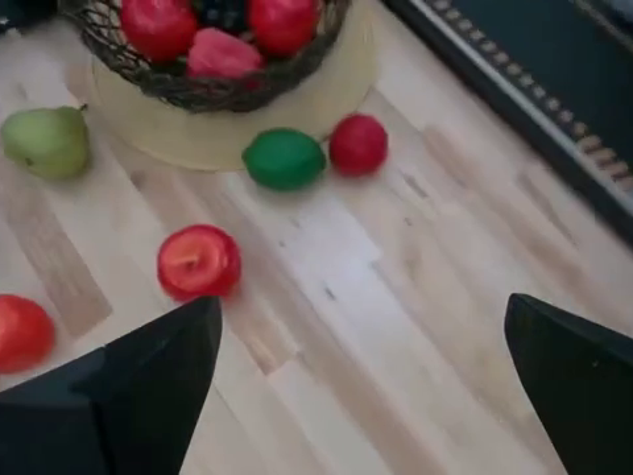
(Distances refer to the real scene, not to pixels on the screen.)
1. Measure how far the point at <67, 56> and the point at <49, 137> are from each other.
approx. 17.8 cm
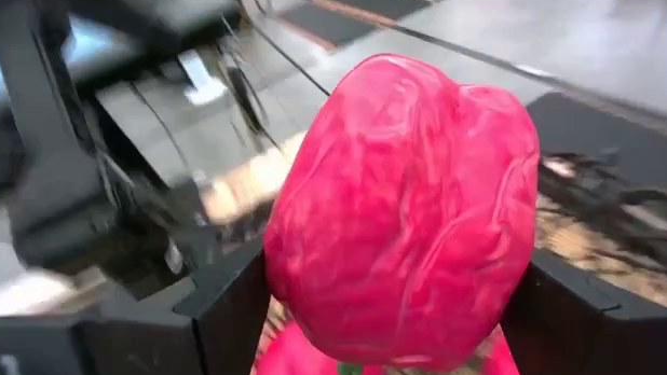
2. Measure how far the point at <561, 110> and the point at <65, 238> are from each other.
approx. 197.3 cm
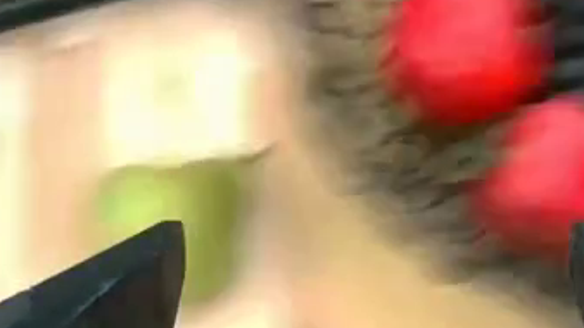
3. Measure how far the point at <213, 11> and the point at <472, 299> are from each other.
approx. 25.5 cm
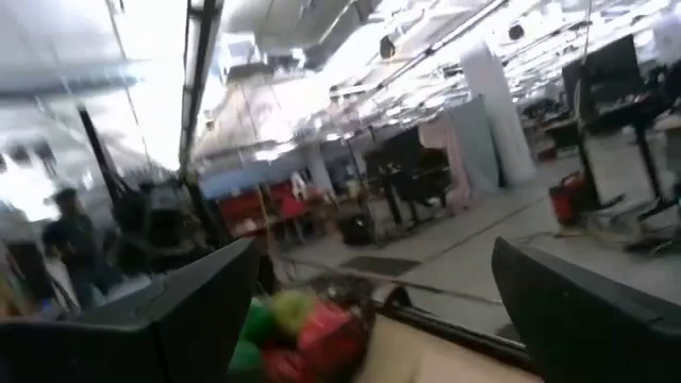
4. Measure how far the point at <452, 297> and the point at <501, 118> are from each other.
approx. 342.4 cm
